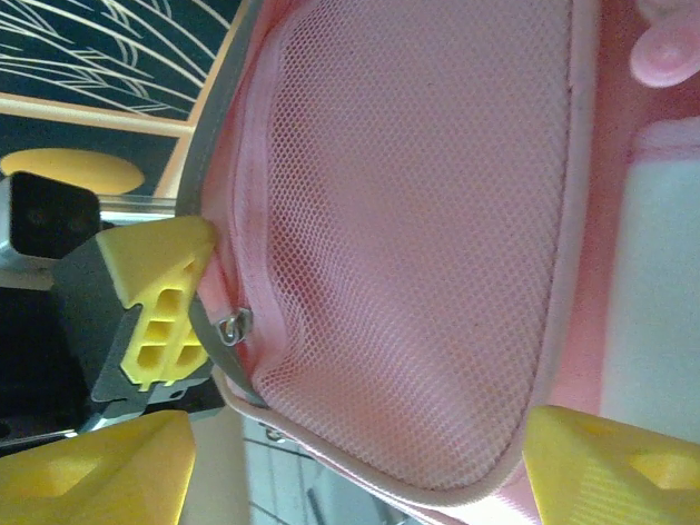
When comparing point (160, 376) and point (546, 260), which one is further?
point (160, 376)

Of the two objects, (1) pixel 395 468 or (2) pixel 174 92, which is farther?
(2) pixel 174 92

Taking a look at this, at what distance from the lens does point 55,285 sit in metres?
0.166

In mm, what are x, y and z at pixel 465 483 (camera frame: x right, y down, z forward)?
(31, 59, 115)

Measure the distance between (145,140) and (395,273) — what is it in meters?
0.555

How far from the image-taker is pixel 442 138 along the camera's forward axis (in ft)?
0.419

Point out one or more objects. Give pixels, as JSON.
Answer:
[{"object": "pink mesh pocket", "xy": [415, 219]}]

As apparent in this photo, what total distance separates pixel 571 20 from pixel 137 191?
0.751 m

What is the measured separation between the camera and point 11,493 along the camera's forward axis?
0.063 m

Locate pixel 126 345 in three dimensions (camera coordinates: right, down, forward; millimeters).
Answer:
(-75, 28, 146)

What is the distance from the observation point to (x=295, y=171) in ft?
0.487

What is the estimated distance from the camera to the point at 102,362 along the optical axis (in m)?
0.143

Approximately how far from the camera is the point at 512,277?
0.381 feet

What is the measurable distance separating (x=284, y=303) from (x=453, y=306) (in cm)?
5.7

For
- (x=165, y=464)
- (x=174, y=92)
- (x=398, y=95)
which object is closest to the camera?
(x=165, y=464)

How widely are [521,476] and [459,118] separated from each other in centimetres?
10.0

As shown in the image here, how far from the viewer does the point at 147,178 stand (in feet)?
2.261

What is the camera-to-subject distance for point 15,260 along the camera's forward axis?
0.192 meters
